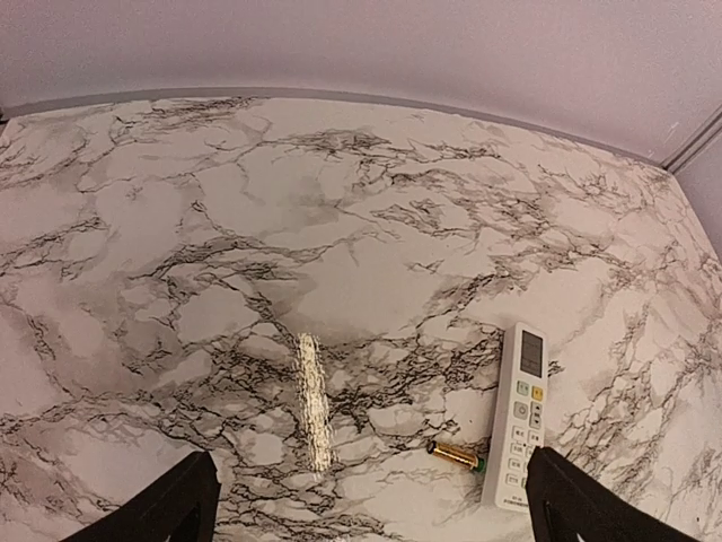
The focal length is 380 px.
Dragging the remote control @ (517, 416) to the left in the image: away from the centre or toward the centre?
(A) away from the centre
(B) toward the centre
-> B
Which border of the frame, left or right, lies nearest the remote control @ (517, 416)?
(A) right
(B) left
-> A
